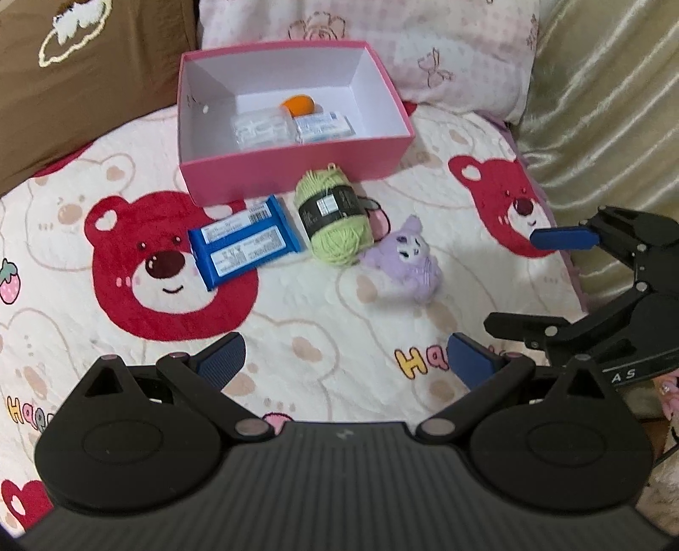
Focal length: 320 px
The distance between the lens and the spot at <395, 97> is 386 mm.
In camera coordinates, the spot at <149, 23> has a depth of 290 mm.
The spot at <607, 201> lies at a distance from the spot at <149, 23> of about 1016 mm.
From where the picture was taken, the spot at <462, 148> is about 520 mm away.
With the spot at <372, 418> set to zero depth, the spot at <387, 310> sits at 55 mm.
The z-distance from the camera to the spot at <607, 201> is 586 mm.
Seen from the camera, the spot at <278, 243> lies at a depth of 381 mm.
